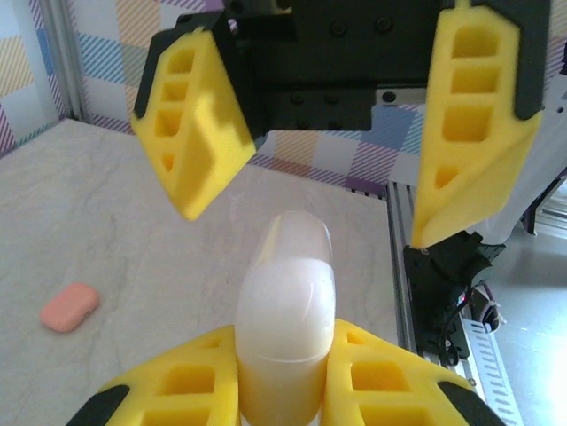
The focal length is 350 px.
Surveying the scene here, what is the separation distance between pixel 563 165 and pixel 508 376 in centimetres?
28.1

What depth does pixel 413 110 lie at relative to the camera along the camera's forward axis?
0.68 m

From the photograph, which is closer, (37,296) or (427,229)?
(427,229)

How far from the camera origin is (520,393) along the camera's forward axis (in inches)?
17.26

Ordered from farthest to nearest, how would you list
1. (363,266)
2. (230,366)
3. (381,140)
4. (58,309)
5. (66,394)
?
1. (381,140)
2. (363,266)
3. (58,309)
4. (66,394)
5. (230,366)

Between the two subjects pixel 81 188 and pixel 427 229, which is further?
pixel 81 188

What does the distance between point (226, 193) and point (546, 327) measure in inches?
22.11

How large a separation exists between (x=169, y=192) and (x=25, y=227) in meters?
0.52

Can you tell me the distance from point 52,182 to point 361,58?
61.3 centimetres

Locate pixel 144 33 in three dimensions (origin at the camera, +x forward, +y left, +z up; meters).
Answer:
(0.685, 0.265, 0.359)

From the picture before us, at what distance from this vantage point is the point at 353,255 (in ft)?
1.90

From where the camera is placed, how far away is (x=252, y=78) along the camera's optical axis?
0.502 feet

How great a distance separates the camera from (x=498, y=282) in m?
0.59

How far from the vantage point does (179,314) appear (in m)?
0.44

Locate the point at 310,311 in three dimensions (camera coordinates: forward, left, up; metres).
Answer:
(0.066, -0.006, -0.019)

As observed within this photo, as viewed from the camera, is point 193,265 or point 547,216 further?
point 547,216

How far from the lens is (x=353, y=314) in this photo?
486 mm

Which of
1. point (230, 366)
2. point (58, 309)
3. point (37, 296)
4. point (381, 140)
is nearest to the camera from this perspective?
point (230, 366)

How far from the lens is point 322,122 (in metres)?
0.17

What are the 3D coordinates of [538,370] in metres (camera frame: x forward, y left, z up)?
(0.468, -0.353, -0.212)

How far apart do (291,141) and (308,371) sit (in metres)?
0.72

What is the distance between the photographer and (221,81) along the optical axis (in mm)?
128

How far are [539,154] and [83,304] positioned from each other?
1.746 ft
